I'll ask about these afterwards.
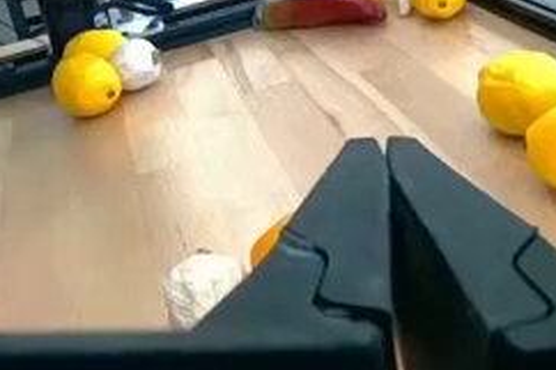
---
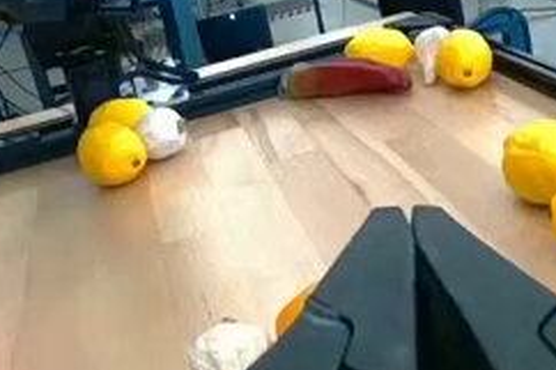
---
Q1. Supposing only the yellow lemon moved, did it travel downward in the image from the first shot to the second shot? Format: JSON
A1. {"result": "yes"}

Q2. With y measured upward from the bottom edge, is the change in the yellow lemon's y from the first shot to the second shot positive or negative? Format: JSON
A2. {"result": "negative"}

